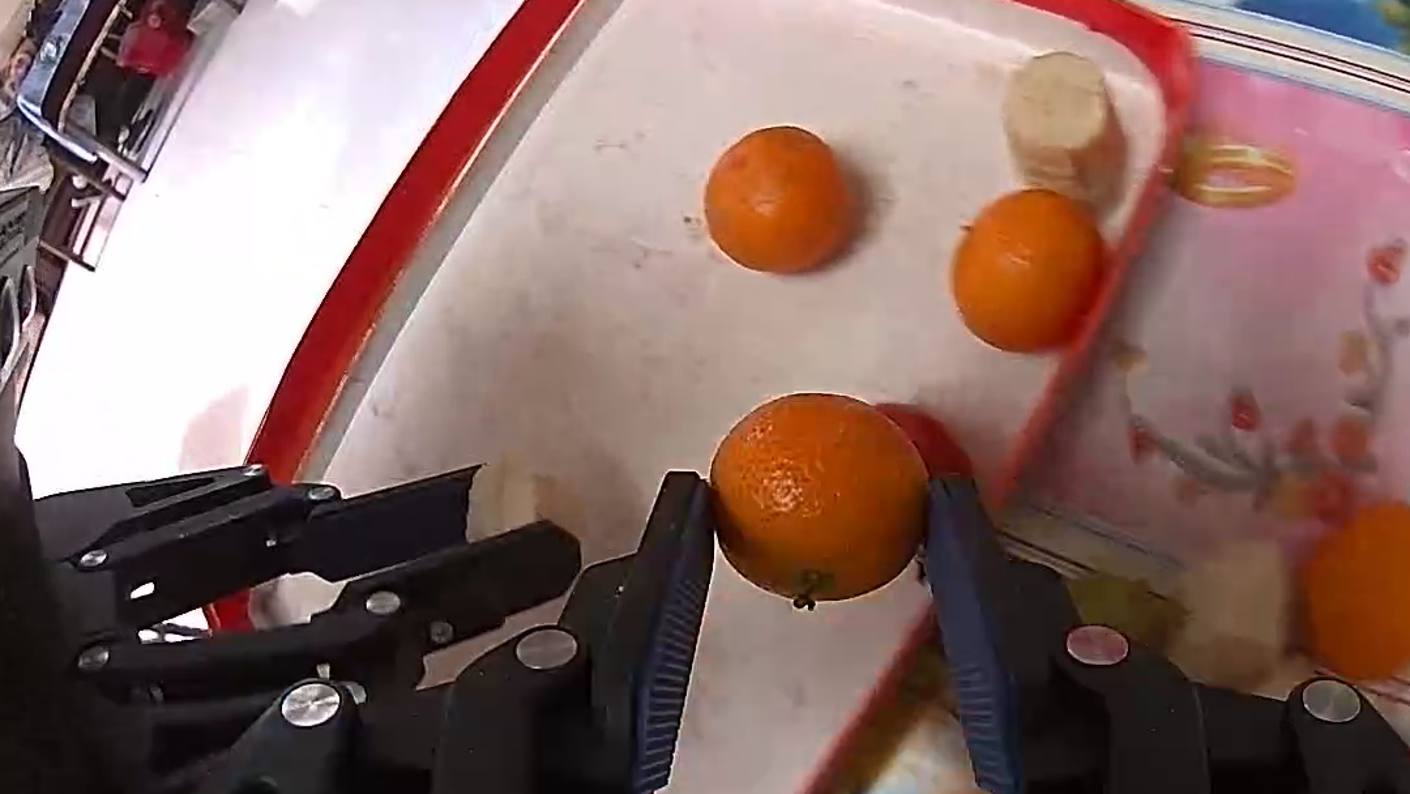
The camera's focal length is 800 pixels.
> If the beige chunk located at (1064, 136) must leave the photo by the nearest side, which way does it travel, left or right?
right
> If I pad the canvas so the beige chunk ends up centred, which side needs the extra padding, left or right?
right
